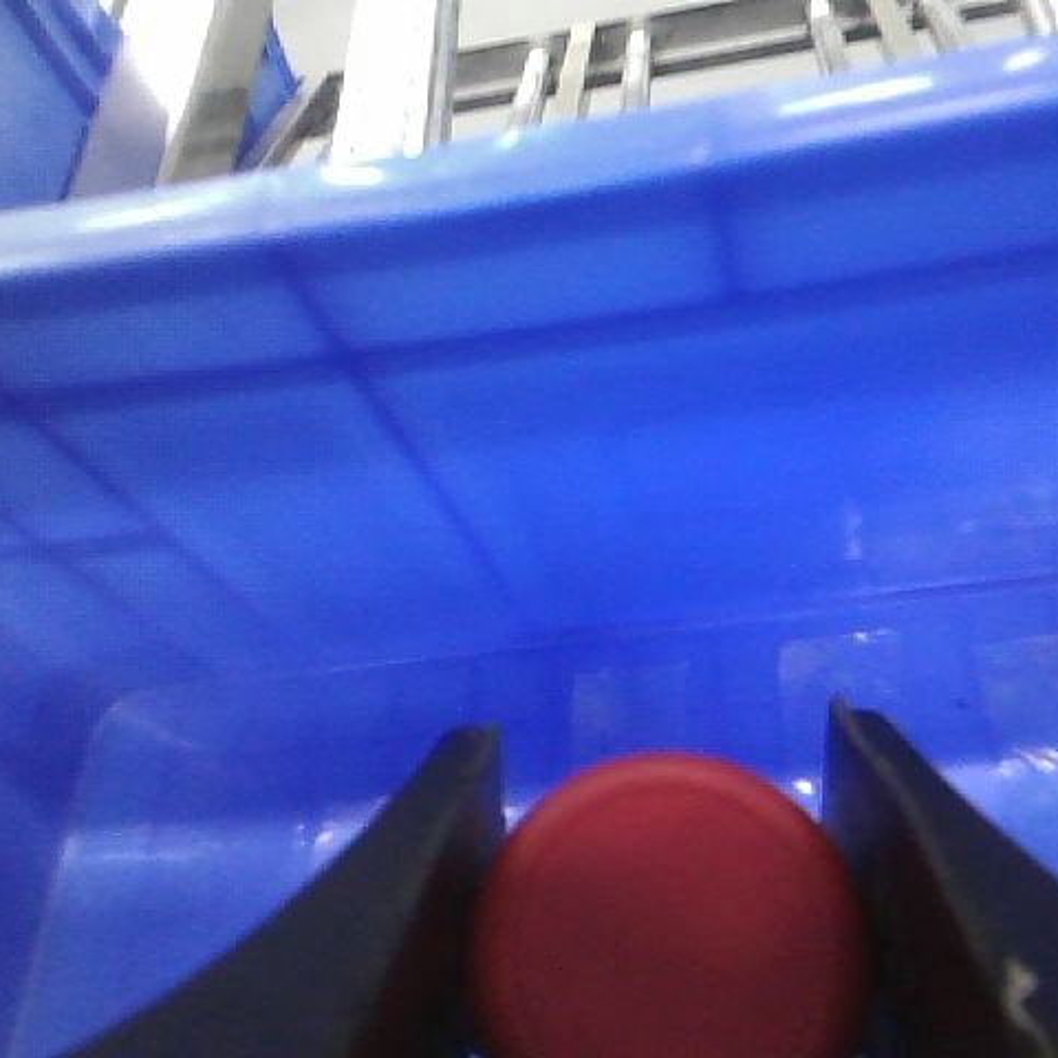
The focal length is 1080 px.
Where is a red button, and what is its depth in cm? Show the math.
Location: (673, 913)
Edge pixels: (481, 905), (858, 905)
Span in pixels = 858 − 481 = 377 px
Real span ≈ 3.2 cm
Distance = focal length × real span ÷ span in pixels = 1080 × 3.2 ÷ 377 = 9.2 cm
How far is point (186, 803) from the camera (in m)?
0.285
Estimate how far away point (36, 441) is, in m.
0.199
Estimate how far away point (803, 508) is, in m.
0.225
